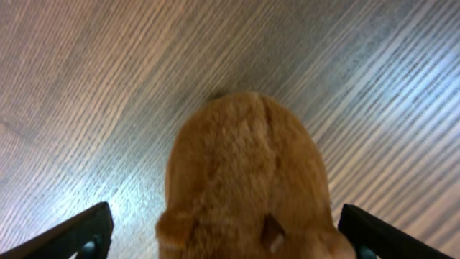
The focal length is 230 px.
What's the distance between the gripper's fingertips and the plush at (247, 179)? -> ~23 mm
